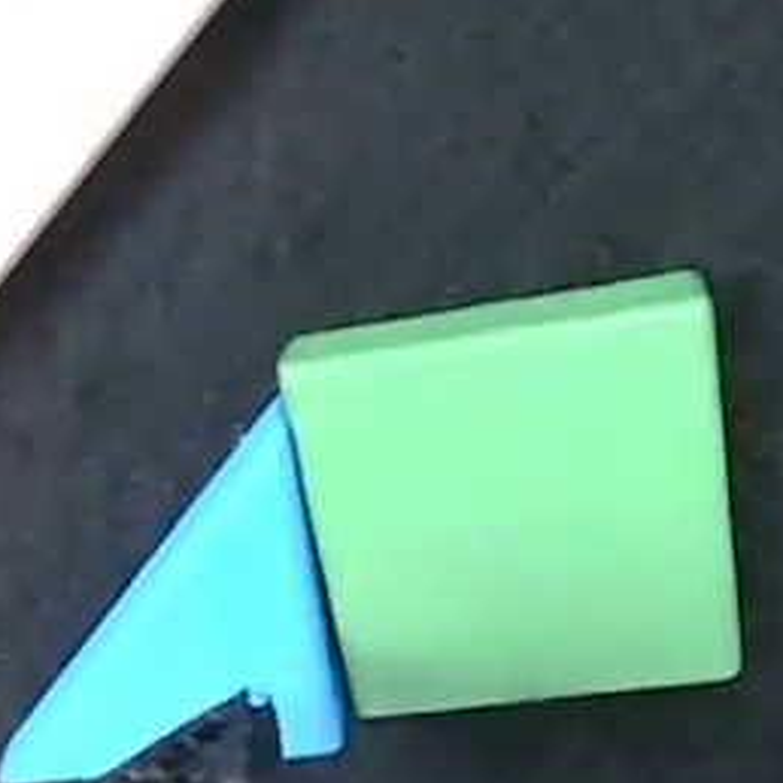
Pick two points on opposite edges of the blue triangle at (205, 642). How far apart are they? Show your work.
Real size ≈ 2.6 cm
Edge pixels: (132, 586), (339, 745)
Size in pixels = √((339 - 132)² + (745 - 586)²) = 261 px
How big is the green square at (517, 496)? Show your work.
Real size ≈ 3.7 cm
Edge pixels: (310, 518), (726, 474)
Size in pixels = √((726 - 310)² + (518 - 474)²) = 418 px
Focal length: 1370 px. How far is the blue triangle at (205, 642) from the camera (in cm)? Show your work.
Depth = focal length · real size / size in pixels = 1370 · 2.6 / 261 = 13.6 cm
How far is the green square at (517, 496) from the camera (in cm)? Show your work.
Depth = focal length · real size / size in pixels = 1370 · 3.7 / 418 = 12.1 cm
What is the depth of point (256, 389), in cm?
12.4
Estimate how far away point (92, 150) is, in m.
0.11
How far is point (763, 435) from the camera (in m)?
0.12
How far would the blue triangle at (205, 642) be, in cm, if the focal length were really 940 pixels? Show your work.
Depth = focal length · real size / size in pixels = 940 · 2.6 / 261 = 9.4 cm
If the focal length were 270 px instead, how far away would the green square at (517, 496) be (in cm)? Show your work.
Depth = focal length · real size / size in pixels = 270 · 3.7 / 418 = 2.4 cm
